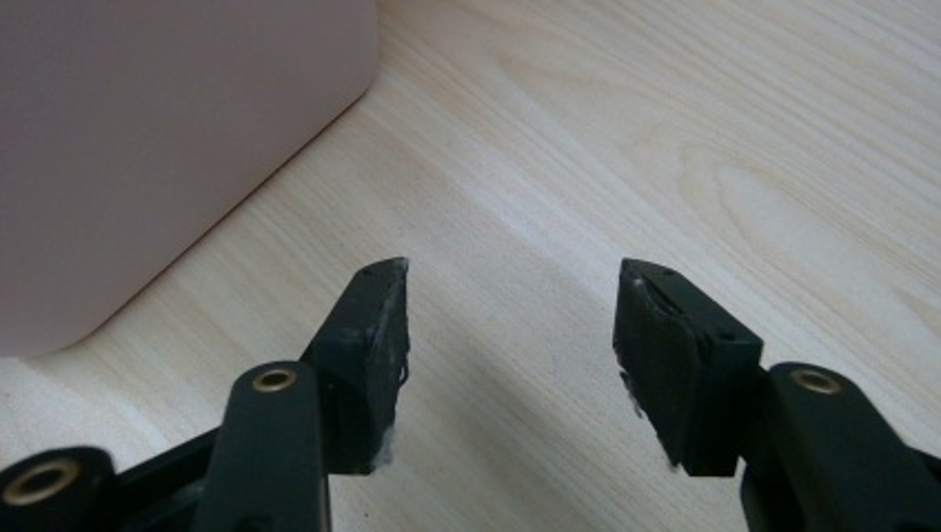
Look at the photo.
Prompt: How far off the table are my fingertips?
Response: 3.1cm

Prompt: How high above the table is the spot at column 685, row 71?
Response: 0.0cm

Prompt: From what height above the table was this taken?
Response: 13.8cm

